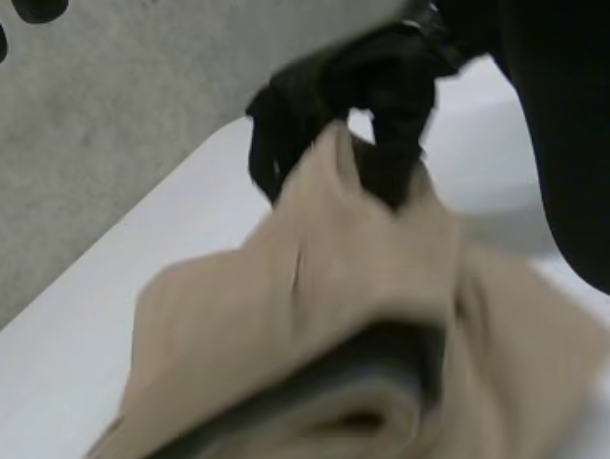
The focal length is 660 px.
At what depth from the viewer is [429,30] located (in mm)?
303

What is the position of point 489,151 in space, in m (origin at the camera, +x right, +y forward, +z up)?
(0.138, 0.511, 0.060)

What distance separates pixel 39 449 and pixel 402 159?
1.011ft

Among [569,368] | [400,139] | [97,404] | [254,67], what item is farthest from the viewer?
[254,67]

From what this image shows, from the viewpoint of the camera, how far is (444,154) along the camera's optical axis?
1.783 feet

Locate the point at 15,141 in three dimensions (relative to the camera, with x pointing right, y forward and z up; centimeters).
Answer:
(-32.8, 70.8, 10.0)

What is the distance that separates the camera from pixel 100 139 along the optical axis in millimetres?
807

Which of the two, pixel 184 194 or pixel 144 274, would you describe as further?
pixel 184 194

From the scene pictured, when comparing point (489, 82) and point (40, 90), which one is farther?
point (40, 90)

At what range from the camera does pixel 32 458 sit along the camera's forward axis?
1.383 feet

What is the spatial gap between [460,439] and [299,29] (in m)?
1.053

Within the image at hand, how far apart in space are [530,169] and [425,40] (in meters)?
0.193

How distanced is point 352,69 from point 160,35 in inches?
26.32

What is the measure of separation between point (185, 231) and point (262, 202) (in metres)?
0.093

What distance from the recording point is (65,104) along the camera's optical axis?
2.527ft

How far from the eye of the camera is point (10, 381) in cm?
54.2

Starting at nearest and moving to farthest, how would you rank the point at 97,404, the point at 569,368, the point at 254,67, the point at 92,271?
the point at 569,368, the point at 97,404, the point at 92,271, the point at 254,67

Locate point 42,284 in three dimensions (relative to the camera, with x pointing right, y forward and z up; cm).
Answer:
(-29.7, 71.7, -6.3)

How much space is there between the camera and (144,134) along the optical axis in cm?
86.6

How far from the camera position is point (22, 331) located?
2.096 feet

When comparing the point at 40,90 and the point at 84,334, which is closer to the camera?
the point at 84,334

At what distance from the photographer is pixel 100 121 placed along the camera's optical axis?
810 mm

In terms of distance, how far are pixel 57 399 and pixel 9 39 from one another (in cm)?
44.7
